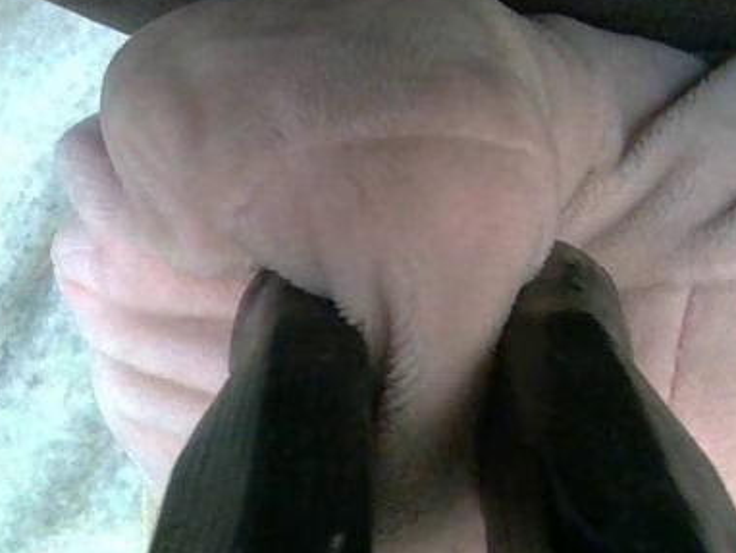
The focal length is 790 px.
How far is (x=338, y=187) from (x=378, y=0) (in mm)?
26

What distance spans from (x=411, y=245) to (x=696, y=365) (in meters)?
0.048

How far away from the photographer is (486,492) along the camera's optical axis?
0.238 feet

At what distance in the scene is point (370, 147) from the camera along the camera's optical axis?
0.069m

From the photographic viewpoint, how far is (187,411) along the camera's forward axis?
0.346 ft

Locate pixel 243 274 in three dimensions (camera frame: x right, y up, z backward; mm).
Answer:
(-13, 0, -80)

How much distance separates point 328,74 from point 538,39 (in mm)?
34

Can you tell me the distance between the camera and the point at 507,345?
0.220 feet

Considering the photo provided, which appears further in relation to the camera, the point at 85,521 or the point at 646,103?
the point at 85,521

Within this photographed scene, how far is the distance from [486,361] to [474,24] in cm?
3.7

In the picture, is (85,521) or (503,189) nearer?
(503,189)

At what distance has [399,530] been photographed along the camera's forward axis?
0.079m

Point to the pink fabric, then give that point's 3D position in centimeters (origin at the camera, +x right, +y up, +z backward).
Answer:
[336,137], at (-0.3, 1.3, -7.0)

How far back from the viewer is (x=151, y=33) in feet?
0.304

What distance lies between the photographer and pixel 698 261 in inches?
3.88

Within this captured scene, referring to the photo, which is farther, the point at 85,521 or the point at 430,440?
the point at 85,521

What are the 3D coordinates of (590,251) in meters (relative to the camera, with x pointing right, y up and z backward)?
(0.028, 0.003, -0.098)

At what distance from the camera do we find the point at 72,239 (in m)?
0.105
